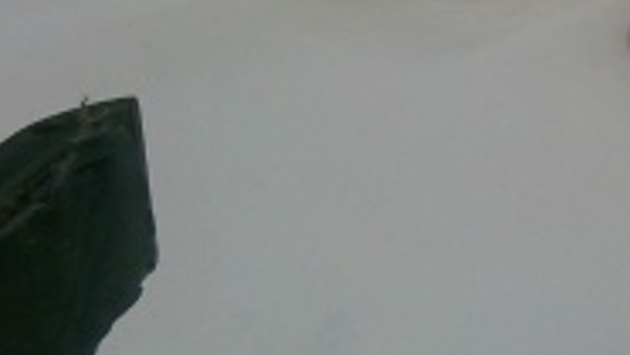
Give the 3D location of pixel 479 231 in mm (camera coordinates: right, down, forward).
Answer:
(53, 17, 232)

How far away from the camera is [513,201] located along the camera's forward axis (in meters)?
0.24

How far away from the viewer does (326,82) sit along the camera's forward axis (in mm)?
311

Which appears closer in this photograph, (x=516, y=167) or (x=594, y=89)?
(x=516, y=167)

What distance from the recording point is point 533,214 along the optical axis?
9.35 inches

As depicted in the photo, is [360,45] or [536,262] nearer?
[536,262]

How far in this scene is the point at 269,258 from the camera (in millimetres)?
230

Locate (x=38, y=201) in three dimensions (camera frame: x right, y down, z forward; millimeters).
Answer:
(-24, 2, 72)

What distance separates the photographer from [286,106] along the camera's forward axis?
298mm

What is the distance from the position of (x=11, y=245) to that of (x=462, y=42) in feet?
0.96

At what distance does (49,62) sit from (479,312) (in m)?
0.22

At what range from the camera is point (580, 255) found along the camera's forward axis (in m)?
0.22

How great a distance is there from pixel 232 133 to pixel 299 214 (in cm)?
5.4

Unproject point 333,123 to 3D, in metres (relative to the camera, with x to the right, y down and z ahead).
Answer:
(0.008, -0.021, 0.286)

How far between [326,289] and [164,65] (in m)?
0.15

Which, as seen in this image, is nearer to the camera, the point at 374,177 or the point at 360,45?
the point at 374,177

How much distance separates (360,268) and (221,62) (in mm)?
140

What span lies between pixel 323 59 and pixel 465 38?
6.9 centimetres

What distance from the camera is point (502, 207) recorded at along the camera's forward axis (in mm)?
242

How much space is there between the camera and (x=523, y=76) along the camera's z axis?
0.31 metres

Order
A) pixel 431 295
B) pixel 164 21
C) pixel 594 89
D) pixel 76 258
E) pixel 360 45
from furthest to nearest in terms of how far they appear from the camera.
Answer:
pixel 164 21, pixel 360 45, pixel 594 89, pixel 431 295, pixel 76 258

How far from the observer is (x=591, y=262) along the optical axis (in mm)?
218

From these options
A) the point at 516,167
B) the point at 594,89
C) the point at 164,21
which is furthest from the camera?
the point at 164,21
